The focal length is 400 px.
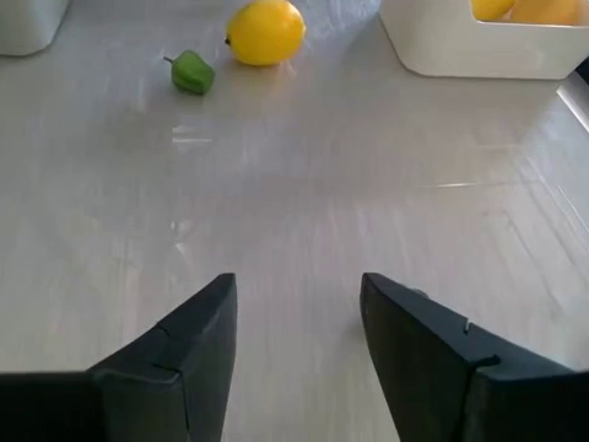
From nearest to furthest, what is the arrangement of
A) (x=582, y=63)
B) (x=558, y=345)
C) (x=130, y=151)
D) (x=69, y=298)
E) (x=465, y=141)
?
(x=69, y=298) < (x=558, y=345) < (x=130, y=151) < (x=465, y=141) < (x=582, y=63)

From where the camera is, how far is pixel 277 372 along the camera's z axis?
0.212 meters

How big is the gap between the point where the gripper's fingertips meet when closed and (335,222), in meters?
0.165

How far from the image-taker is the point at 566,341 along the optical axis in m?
0.252

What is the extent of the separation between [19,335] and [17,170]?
0.117 m

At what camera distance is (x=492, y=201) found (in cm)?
30.7

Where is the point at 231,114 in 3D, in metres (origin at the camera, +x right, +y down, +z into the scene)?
(-0.051, -0.084, 0.314)

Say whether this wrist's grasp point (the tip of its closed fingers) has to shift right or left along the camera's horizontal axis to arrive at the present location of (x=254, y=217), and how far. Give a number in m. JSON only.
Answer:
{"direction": "left", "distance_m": 0.030}

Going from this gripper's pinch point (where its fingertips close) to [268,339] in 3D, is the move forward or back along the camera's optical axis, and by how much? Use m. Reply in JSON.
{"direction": "forward", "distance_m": 0.111}

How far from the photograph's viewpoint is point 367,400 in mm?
212

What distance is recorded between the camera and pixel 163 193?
26.3cm

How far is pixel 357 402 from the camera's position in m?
0.211

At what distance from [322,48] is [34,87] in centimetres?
25.3

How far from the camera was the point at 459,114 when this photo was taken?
1.178ft

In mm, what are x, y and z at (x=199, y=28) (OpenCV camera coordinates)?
(-91, -183, 374)

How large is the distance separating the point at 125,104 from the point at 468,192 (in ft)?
0.889

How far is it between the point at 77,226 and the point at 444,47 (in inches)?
12.66

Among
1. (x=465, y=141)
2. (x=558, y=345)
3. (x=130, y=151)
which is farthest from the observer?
(x=465, y=141)

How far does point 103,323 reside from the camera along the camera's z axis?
0.210 metres

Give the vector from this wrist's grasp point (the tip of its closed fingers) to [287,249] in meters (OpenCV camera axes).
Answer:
(-0.008, 0.000, 0.145)

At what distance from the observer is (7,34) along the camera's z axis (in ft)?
0.971

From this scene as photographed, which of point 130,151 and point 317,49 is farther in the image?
point 317,49

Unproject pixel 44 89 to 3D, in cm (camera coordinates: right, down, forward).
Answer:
(-19.6, -10.4, 29.9)

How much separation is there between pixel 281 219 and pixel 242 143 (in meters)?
0.073

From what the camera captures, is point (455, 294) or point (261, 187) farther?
point (261, 187)

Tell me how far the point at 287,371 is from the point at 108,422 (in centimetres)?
19.0

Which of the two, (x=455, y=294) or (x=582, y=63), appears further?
(x=582, y=63)
